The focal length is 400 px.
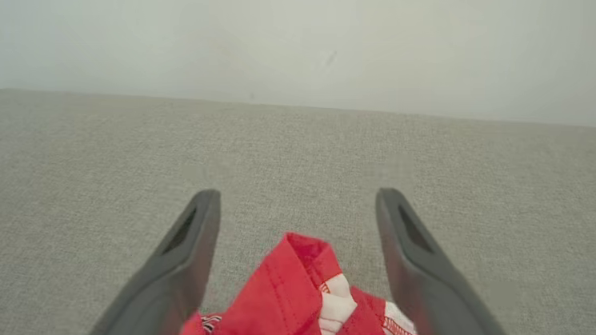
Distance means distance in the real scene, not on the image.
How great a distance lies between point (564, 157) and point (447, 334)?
0.35 m

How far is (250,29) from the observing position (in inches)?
20.86

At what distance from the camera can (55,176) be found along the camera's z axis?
0.31 m

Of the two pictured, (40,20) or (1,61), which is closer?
(40,20)

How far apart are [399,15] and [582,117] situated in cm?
29.5

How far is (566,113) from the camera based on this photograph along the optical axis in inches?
20.57

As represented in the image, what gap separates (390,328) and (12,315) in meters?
0.20

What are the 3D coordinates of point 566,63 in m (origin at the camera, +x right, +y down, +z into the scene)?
(0.344, -0.134, 0.484)

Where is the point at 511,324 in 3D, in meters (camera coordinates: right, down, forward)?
(0.115, 0.085, 0.207)

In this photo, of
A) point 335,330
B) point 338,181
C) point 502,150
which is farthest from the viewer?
point 502,150

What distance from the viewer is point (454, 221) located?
266 millimetres

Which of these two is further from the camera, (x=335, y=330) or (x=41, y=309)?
(x=41, y=309)

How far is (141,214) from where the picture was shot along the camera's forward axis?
0.894 ft

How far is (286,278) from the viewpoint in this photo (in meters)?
0.19

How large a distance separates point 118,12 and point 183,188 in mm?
385

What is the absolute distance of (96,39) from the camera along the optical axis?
58.0 cm

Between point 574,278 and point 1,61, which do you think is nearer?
point 574,278

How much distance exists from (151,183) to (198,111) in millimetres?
134

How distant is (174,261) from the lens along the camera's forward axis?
8.2 centimetres

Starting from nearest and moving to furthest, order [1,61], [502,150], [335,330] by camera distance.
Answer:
[335,330] < [502,150] < [1,61]

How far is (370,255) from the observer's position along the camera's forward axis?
24.2cm

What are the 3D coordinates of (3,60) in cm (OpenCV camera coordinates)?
(-48.1, -17.5, 63.2)

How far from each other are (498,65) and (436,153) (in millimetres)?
250
